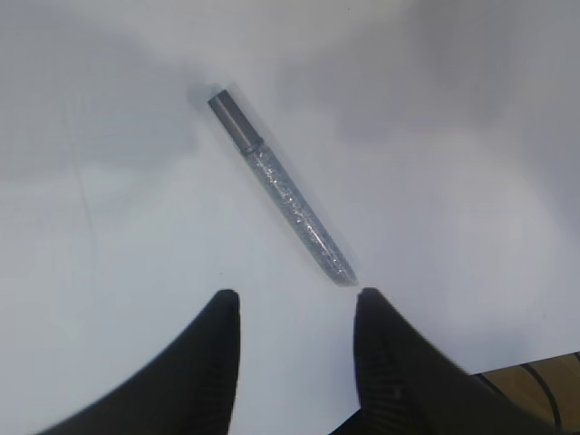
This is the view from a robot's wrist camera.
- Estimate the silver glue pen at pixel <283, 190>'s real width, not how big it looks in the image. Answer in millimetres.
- That'd be about 15 millimetres.
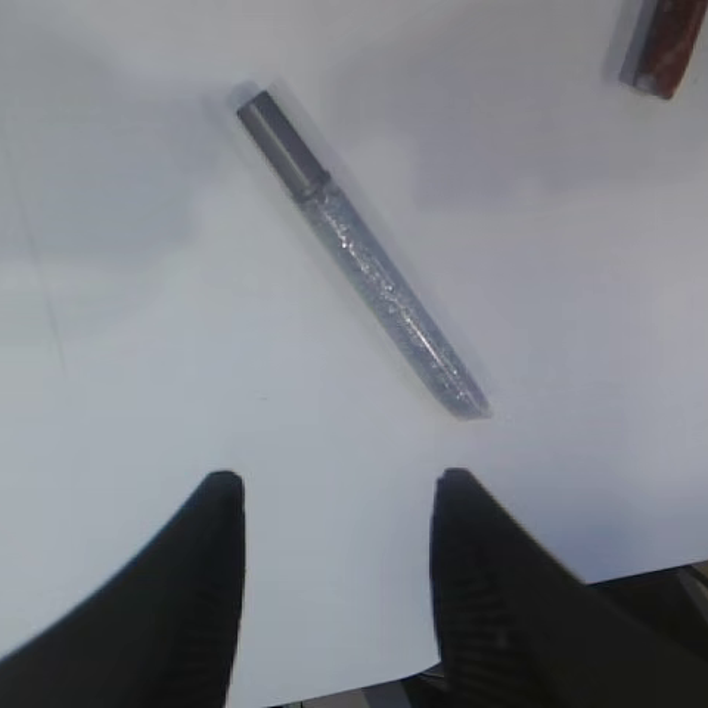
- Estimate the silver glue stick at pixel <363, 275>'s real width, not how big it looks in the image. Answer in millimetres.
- That'd be about 14 millimetres.
